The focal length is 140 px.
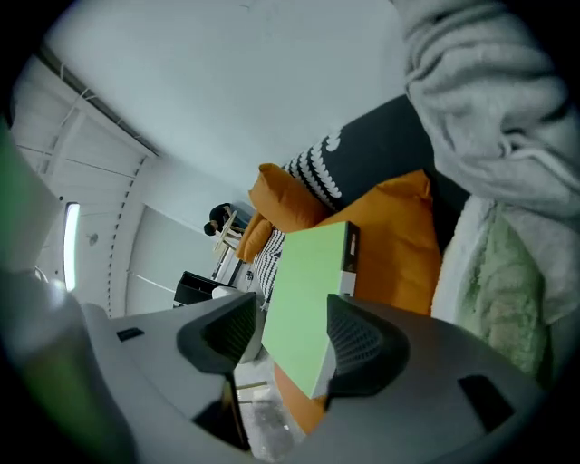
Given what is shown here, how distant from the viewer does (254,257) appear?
3.631 feet

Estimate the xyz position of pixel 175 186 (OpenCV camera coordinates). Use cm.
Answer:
(-234.6, -86.1, 224.4)

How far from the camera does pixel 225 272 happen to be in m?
2.872

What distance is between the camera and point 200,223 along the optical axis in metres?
2.594

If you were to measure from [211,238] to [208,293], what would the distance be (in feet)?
4.275

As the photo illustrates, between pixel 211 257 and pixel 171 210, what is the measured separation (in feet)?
4.485

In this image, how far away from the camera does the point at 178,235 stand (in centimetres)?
253.4

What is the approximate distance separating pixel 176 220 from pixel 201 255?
95.6cm

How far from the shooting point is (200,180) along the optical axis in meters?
2.420

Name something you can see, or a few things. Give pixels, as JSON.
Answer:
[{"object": "book", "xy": [304, 291]}]

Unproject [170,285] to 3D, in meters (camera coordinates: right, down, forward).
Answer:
(-2.919, 1.411, 2.564)

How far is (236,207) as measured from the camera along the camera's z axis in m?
2.831

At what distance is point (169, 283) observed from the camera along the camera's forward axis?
8.358 feet

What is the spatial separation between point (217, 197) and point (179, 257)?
1666mm

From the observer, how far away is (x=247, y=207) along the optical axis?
291.2cm
